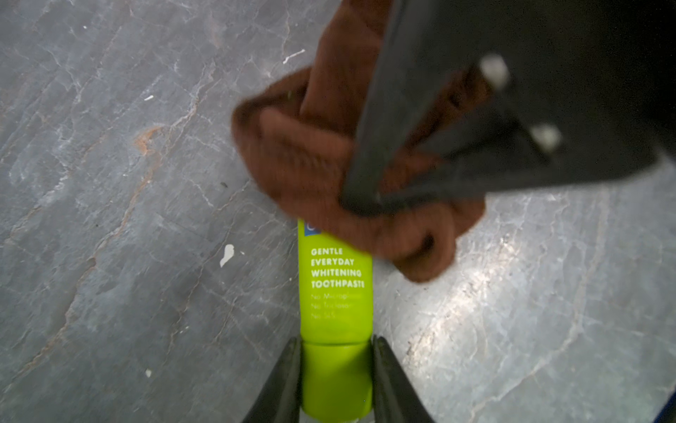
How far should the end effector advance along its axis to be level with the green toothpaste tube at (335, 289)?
0.5 centimetres.
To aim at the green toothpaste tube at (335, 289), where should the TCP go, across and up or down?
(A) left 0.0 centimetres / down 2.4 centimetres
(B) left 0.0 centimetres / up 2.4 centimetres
B
